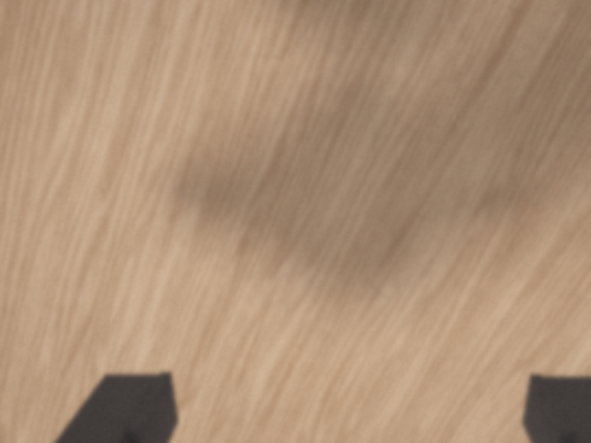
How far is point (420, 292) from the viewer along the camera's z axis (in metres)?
0.264

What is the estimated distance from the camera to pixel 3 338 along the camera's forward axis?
0.945ft

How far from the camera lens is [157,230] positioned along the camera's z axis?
262 mm

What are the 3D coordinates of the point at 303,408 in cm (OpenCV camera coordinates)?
(0.5, 10.8, 29.3)

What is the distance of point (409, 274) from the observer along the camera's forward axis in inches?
10.28

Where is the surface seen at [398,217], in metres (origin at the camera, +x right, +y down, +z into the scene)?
(0.051, -0.002, 0.251)

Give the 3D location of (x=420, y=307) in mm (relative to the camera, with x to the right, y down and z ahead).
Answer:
(66, 46, 267)

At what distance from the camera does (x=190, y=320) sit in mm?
278

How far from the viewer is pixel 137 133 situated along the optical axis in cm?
24.7

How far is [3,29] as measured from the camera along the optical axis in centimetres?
23.7

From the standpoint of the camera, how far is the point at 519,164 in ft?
0.783

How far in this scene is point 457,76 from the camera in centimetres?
22.8

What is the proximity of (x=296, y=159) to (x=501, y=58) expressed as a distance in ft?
0.330
